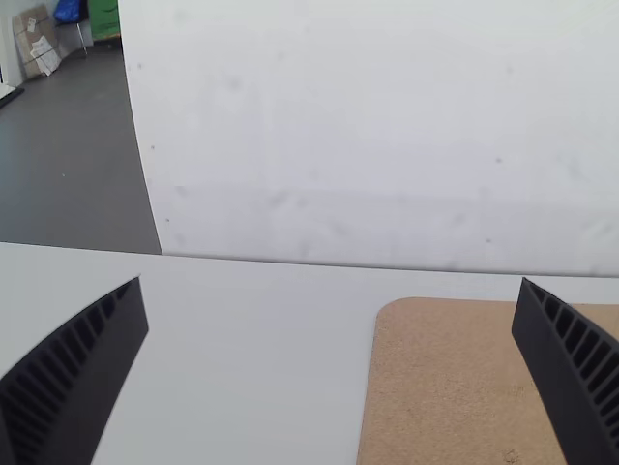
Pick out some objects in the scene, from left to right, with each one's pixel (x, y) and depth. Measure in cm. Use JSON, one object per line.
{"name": "cardboard box", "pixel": [31, 25], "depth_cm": 339.4}
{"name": "brown cork board", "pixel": [450, 383], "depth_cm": 43.5}

